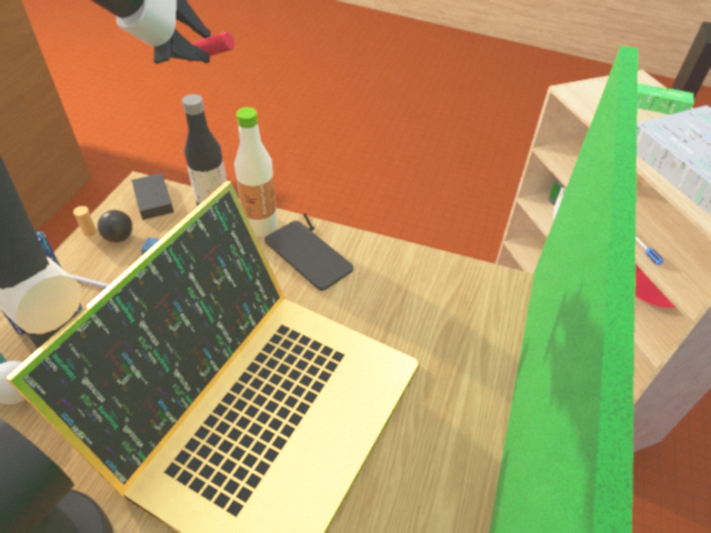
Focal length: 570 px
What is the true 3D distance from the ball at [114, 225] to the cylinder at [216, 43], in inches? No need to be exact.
Roughly 16 inches in a straight line.
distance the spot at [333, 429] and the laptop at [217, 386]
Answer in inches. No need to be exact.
~7 inches
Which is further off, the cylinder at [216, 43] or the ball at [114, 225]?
The ball, by depth.
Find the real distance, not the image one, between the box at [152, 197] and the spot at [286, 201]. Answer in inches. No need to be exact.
It's about 56 inches.
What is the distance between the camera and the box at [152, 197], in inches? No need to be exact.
It's about 41 inches away.
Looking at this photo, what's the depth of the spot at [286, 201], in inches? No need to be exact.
Depth: 97 inches.
